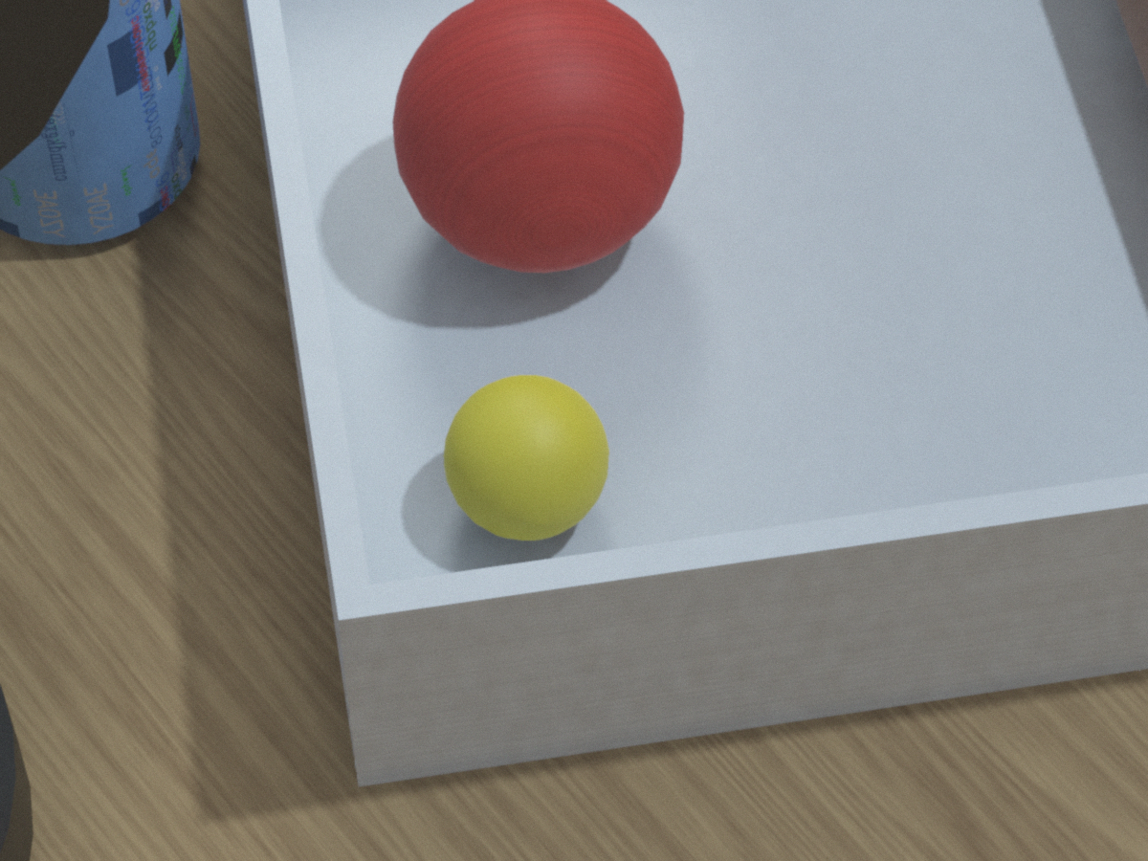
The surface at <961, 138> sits thirty-two inches from the camera.
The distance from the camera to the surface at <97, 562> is twenty-nine inches.
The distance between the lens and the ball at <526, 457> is twenty-eight inches.
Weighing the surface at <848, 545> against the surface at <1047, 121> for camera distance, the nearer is the surface at <848, 545>.
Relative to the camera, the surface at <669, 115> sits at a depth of thirty inches.
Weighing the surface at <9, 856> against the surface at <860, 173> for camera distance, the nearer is the surface at <9, 856>.
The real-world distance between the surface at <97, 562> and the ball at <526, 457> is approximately four inches.
